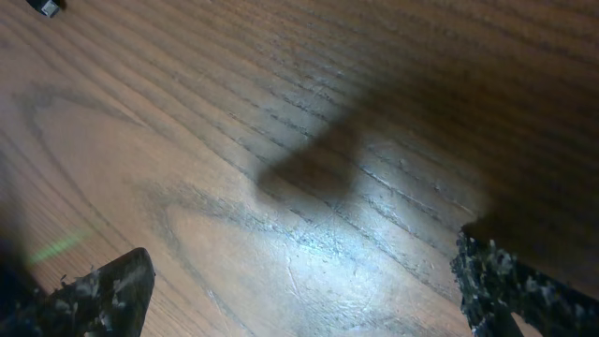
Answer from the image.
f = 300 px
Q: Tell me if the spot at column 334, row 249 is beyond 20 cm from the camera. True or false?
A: false
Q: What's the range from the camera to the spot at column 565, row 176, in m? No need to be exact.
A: 0.08 m
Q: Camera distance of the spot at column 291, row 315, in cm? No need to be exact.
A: 13 cm
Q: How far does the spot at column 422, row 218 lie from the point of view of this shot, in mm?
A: 98 mm
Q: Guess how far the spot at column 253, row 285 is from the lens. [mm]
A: 138 mm
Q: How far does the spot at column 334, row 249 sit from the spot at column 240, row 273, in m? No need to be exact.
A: 0.05 m
